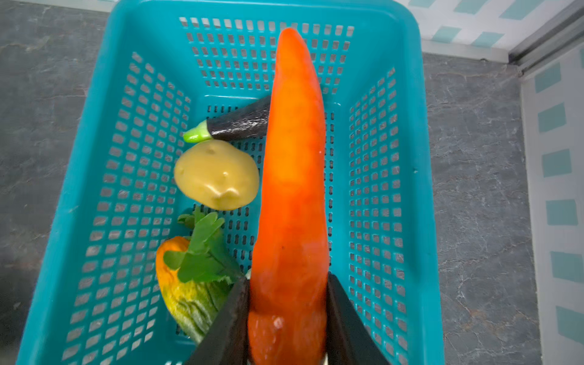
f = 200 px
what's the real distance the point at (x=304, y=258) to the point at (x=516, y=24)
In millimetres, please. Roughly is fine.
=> 430 mm
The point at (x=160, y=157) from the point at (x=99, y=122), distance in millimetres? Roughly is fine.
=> 62 mm
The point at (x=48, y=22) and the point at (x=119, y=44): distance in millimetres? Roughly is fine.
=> 276 mm
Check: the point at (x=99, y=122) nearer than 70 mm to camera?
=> no
